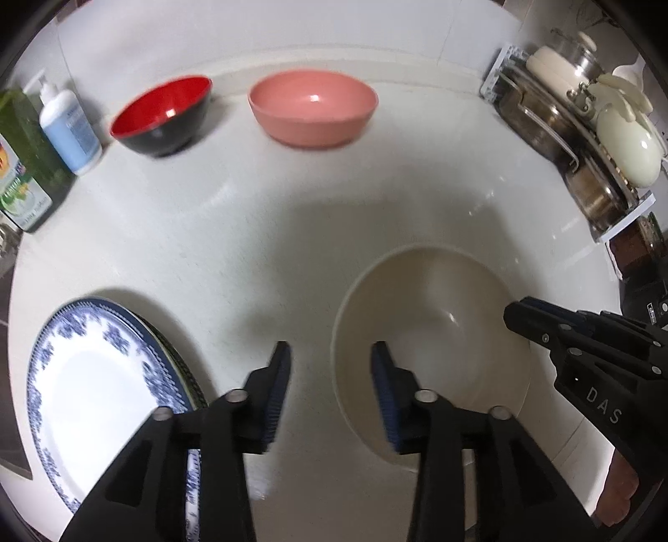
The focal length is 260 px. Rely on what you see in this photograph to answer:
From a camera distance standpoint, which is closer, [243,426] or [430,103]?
[243,426]

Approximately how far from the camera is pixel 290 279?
0.179m

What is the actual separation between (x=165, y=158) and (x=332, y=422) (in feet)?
0.978

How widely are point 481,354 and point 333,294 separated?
0.113 m

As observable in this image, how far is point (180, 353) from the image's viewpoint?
0.150 meters

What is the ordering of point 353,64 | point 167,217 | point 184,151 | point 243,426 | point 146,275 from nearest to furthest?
1. point 243,426
2. point 146,275
3. point 167,217
4. point 184,151
5. point 353,64

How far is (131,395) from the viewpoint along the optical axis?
12.9cm

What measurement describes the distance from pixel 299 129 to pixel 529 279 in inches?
10.30

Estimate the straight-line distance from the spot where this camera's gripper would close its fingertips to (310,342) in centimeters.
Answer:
3.6

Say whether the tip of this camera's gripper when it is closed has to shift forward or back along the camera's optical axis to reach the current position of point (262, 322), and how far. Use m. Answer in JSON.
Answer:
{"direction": "forward", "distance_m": 0.035}

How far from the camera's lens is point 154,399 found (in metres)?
0.118

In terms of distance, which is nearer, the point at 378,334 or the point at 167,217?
the point at 378,334

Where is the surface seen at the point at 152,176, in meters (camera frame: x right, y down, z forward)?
(-0.187, -0.111, 0.203)

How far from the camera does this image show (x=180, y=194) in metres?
0.197

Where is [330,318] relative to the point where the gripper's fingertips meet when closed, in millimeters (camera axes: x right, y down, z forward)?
(-1, -11, 41)

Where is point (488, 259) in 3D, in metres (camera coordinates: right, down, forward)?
(0.147, -0.022, 0.207)

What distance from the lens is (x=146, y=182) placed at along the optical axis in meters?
0.200

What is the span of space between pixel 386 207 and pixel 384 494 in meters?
0.227

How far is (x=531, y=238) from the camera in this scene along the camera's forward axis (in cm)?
22.8

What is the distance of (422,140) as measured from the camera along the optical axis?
26.2cm

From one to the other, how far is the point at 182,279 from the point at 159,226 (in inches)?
2.42

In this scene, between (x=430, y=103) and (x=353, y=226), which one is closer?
(x=353, y=226)

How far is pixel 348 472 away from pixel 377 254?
0.160 m

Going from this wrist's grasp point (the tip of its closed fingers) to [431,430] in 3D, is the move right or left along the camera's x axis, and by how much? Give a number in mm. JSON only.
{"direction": "right", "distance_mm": 28}

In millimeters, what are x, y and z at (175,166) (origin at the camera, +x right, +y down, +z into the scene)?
(-161, -120, 209)

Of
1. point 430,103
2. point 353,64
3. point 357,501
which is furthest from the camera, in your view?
point 430,103

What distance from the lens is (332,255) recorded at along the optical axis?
18.9 centimetres
